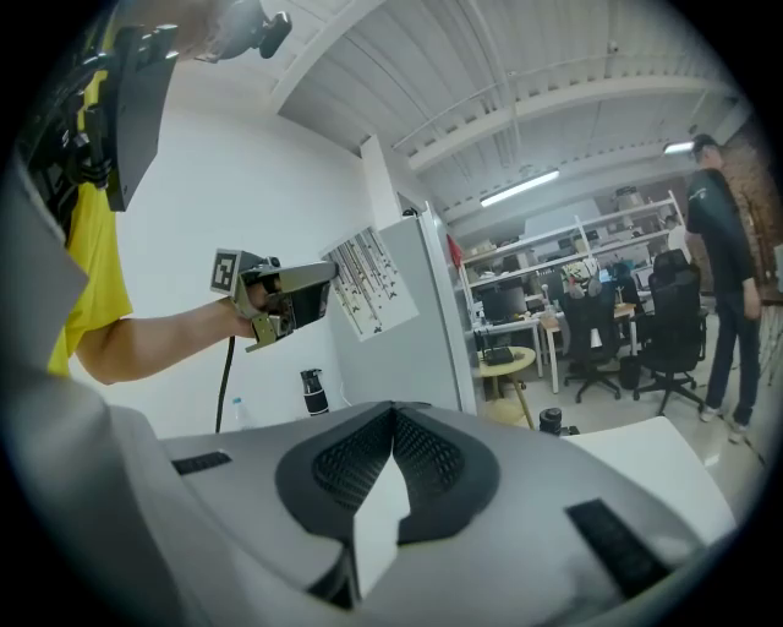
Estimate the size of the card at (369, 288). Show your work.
Real span ~ 13.0 cm
Opposite edges: (345, 240), (390, 327)
Span in pixels = sqrt((390 - 345)**2 + (327 - 240)**2) = 98 px
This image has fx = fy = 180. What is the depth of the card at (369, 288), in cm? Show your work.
Distance from the camera = focal length * real span / span in pixels = 180 * 13.0 / 98 = 23.9 cm
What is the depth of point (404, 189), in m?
1.533
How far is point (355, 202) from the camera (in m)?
1.315
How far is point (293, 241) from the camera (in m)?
0.854
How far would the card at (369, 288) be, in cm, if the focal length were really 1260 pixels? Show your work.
Distance from the camera = focal length * real span / span in pixels = 1260 * 13.0 / 98 = 167.1 cm
